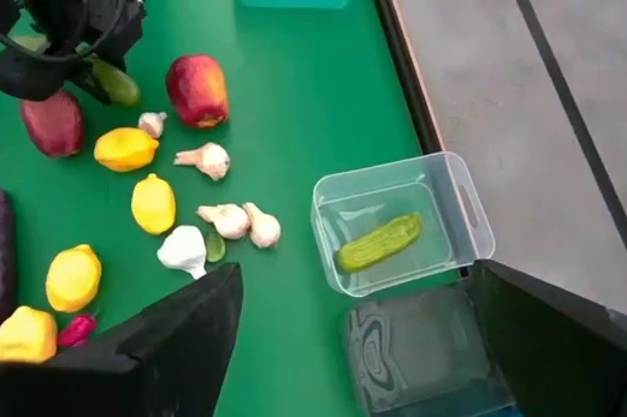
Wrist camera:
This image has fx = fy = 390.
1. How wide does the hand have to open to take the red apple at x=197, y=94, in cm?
7.2 centimetres
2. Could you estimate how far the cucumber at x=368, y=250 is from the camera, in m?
0.482 metres
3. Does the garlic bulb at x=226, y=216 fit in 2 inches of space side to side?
yes
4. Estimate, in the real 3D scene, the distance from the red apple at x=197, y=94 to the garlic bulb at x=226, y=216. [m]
0.152 metres
